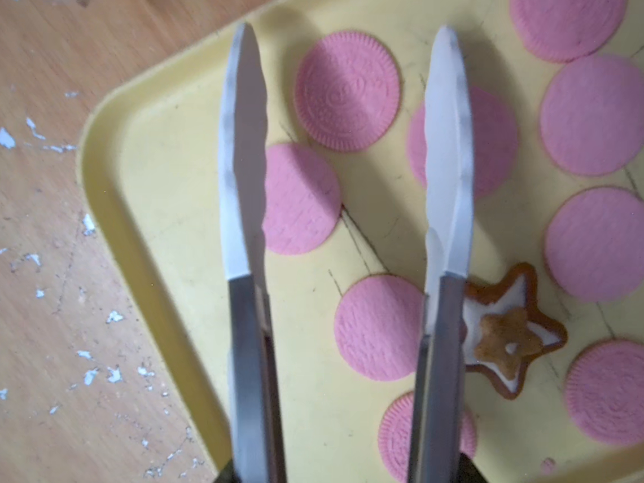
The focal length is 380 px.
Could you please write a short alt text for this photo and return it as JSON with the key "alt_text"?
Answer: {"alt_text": "Two gripper fingers above a yellow tray holding round pink cookies and a star-shaped cookie"}
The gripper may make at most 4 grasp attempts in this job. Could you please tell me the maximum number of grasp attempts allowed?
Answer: 4 grasp attempts
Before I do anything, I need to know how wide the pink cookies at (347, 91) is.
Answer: 4 cm
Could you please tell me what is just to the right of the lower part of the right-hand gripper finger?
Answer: It is a brown star-shaped cookie with a white layer and a smaller brown star in the middle.
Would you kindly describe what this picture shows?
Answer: A gripper's two fingers reach over a yellow tray of pink round cookies and one star-shaped cookie, on a wooden surface with flecks of worn paint.
